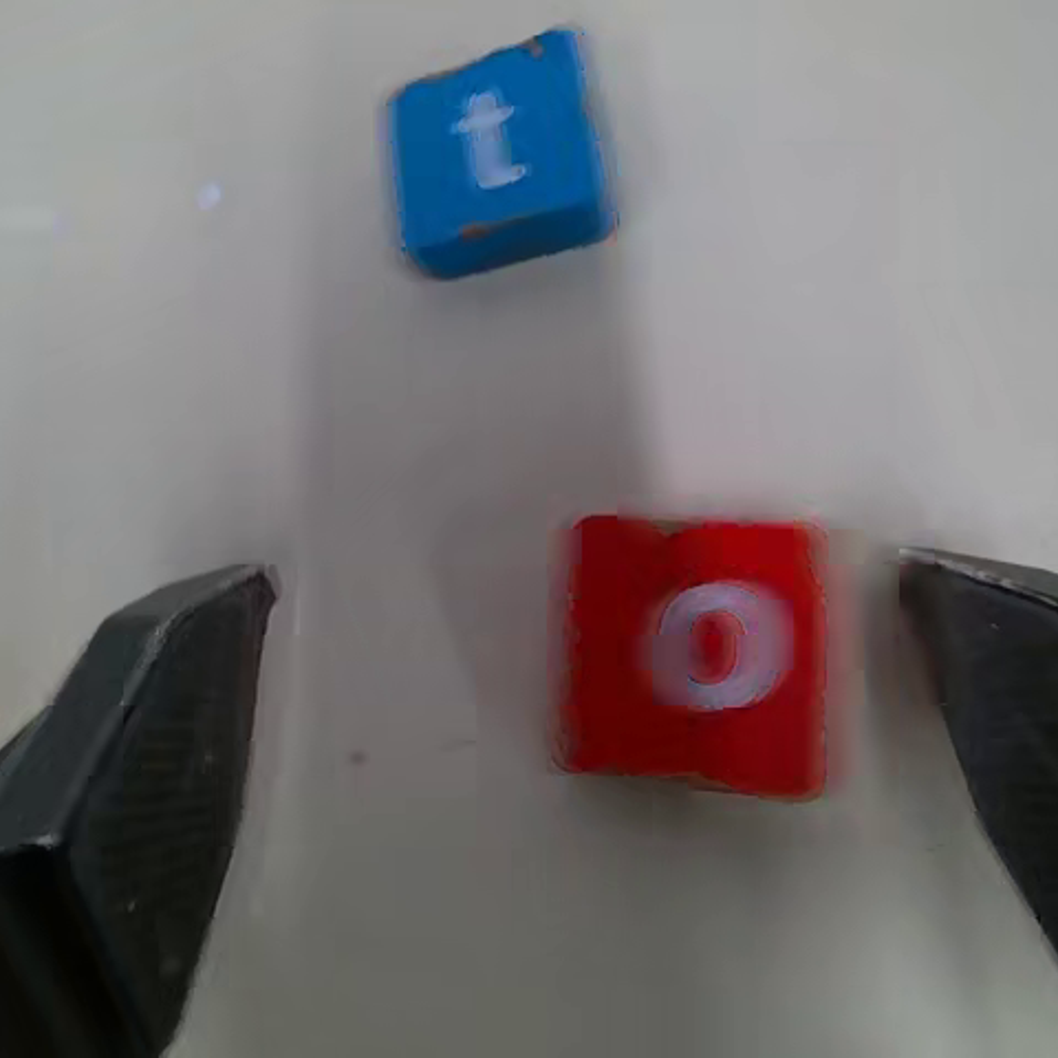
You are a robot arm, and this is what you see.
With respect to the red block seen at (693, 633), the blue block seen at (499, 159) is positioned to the left in the frame.
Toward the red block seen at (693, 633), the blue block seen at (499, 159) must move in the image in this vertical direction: down.
